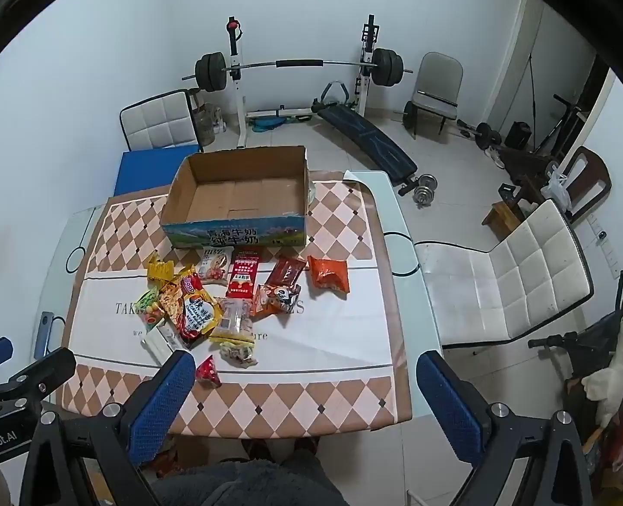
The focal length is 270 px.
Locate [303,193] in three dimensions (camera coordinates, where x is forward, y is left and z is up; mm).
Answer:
(701, 21, 158)

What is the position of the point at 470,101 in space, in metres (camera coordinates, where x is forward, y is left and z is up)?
(2.022, -1.597, 1.573)

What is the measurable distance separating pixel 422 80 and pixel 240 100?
155.9cm

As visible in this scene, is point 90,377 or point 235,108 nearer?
point 90,377

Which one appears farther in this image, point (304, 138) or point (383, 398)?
point (304, 138)

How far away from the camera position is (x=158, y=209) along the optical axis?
2.255 feet

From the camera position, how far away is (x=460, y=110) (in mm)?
2139

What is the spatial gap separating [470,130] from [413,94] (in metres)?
0.82

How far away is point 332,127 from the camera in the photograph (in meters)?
2.23

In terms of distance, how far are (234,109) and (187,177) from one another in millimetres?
1916

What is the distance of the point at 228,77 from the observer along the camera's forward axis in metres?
1.84

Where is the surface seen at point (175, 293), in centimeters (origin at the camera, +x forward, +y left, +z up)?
(54.2, 30.7, -8.8)

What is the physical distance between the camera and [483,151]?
220.4 centimetres

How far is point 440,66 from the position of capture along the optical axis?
1661 millimetres

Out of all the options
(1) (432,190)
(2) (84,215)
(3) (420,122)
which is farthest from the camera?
(3) (420,122)

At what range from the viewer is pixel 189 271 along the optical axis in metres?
0.58

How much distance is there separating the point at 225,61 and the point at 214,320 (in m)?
2.05

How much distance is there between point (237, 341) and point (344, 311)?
224 millimetres

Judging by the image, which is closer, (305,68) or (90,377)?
(90,377)

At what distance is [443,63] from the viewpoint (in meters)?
1.63

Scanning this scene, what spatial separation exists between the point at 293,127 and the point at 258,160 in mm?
1779

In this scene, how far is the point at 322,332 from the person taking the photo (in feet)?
1.67

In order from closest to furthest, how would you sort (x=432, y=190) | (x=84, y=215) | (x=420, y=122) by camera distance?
1. (x=84, y=215)
2. (x=432, y=190)
3. (x=420, y=122)
